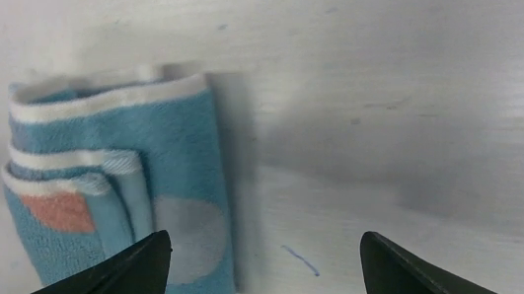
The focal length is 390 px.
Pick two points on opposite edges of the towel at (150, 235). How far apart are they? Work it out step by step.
True size ≈ 8.8 cm
Edge pixels: (27, 253), (228, 224)
Size in pixels = sqrt((228 - 27)^2 + (253 - 224)^2) = 203 px
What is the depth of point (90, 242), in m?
0.16
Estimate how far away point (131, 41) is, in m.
0.18
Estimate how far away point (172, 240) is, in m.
0.17
